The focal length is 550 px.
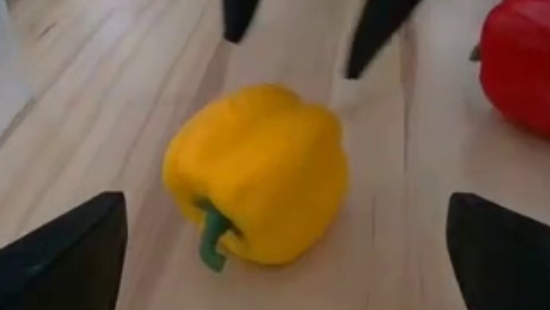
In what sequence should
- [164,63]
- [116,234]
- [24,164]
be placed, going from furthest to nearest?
[164,63]
[24,164]
[116,234]

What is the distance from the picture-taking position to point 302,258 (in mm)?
269

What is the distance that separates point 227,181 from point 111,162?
136 millimetres

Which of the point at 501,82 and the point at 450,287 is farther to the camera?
the point at 501,82

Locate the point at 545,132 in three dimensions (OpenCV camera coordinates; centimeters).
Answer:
(14.6, -1.3, 30.5)

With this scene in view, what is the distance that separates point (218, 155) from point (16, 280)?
0.532ft

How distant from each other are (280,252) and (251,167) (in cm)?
4.4

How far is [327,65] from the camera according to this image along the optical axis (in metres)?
0.388

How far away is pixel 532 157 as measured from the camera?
304mm

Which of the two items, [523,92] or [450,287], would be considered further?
[523,92]

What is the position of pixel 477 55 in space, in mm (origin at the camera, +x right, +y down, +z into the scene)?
(131, -65, 361)

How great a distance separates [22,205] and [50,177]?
0.024m

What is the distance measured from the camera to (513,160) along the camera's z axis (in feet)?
0.996

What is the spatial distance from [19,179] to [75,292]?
0.921ft

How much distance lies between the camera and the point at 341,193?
260 mm

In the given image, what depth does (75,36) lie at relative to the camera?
1.507ft

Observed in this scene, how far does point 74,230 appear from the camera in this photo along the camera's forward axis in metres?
0.086

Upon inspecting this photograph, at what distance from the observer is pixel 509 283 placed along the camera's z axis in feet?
0.293

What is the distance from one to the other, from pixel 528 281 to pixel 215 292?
0.630ft

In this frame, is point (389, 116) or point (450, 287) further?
point (389, 116)

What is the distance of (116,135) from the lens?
1.159 ft

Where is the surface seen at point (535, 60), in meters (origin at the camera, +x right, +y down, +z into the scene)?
(0.132, -0.049, 0.286)

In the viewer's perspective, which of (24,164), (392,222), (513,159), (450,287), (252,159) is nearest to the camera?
(252,159)
